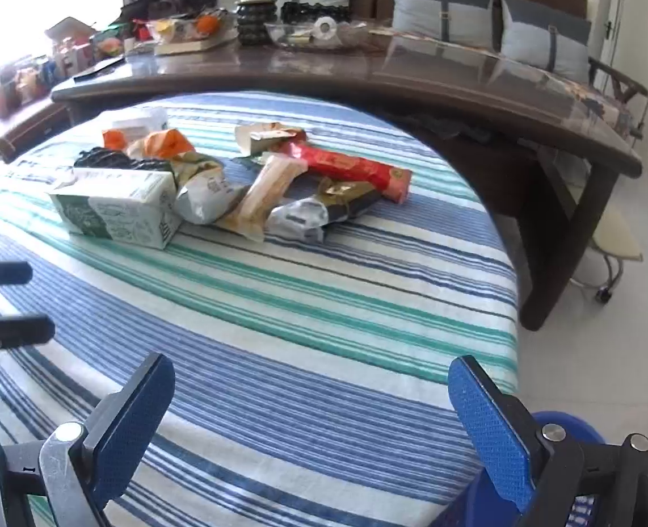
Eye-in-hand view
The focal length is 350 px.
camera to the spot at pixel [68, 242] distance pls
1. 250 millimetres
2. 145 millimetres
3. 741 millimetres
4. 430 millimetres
1.
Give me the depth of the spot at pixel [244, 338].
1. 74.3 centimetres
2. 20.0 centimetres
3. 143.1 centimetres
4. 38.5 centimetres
2.
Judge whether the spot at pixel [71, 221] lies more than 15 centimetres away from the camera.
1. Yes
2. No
1.
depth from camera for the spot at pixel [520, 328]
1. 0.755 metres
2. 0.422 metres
1.
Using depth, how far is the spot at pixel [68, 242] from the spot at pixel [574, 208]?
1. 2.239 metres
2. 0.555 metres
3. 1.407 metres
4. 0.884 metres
4.
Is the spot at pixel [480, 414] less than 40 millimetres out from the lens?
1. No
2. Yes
1.
